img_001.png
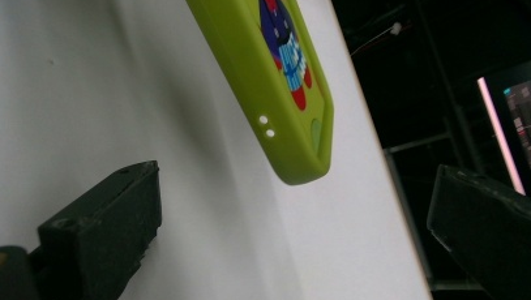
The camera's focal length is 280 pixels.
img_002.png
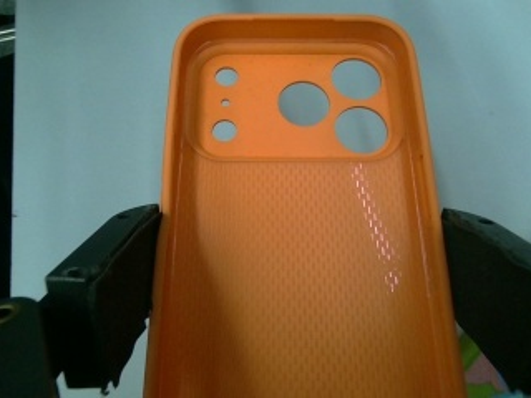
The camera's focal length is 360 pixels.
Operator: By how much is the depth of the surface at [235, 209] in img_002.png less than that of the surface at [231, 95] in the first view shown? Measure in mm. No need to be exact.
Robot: 91 millimeters
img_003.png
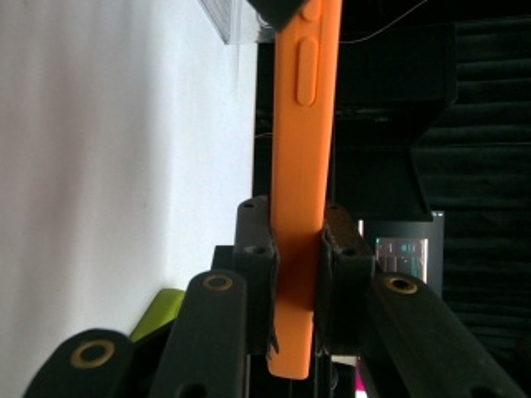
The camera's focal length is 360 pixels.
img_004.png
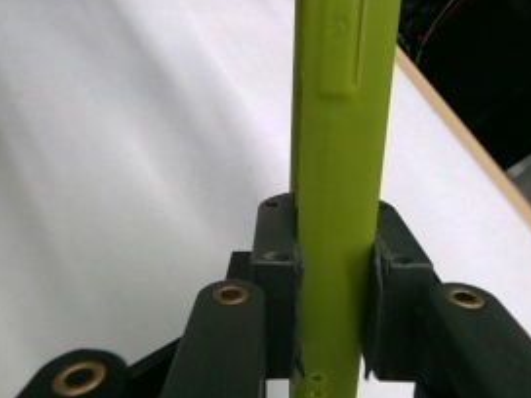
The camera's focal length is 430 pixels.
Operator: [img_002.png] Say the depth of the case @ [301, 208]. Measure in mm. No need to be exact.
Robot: 91 millimeters
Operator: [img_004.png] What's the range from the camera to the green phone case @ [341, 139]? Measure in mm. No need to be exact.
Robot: 73 millimeters
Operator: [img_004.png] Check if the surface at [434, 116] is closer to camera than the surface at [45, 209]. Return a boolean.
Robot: False
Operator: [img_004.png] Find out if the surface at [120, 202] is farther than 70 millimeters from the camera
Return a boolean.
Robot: True
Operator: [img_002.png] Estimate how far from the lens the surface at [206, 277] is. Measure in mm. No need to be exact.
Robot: 85 millimeters
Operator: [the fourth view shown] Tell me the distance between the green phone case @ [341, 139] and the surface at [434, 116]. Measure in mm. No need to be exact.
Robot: 343 millimeters
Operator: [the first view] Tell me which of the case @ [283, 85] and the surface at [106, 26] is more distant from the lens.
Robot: The surface at [106, 26]
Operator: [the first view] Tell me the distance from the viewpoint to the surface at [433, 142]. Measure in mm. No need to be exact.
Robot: 1461 millimeters
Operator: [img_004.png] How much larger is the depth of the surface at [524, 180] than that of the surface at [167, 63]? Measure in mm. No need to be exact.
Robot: 1276 millimeters
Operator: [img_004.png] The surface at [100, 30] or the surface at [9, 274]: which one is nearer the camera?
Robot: The surface at [9, 274]
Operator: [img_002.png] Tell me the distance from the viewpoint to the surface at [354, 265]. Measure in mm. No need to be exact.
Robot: 87 millimeters
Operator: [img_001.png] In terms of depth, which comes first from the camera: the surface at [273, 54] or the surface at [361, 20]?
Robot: The surface at [273, 54]
